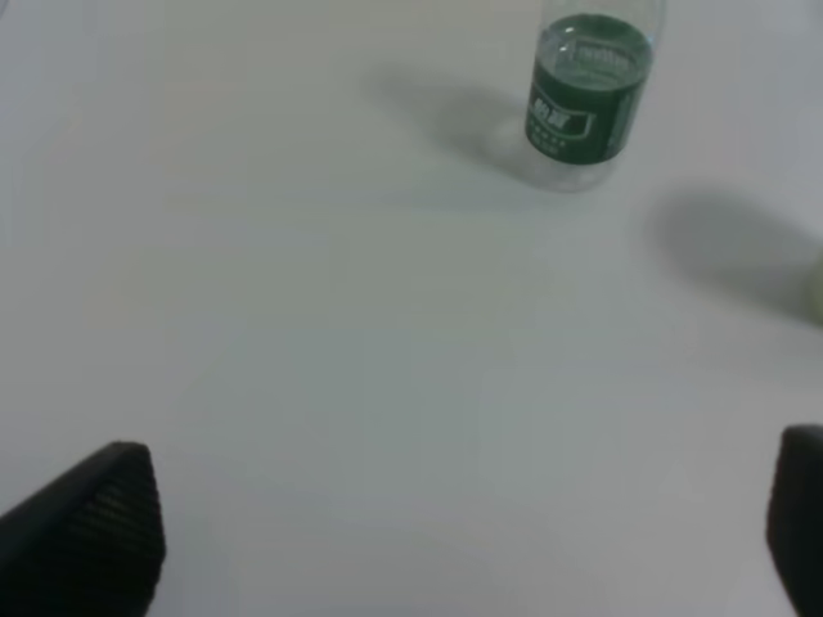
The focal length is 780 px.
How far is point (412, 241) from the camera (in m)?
0.413
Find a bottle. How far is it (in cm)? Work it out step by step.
Location: (596, 45)
Opposite edges: (532, 83), (639, 99)
Apparent size = sqrt((639 - 532)**2 + (99 - 83)**2) = 108 px
True size ~ 5.3 cm
Distance from the camera = focal length * true size / apparent size = 780 * 5.3 / 108 = 38.3 cm
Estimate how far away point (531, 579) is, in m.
0.305
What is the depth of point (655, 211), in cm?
43.2
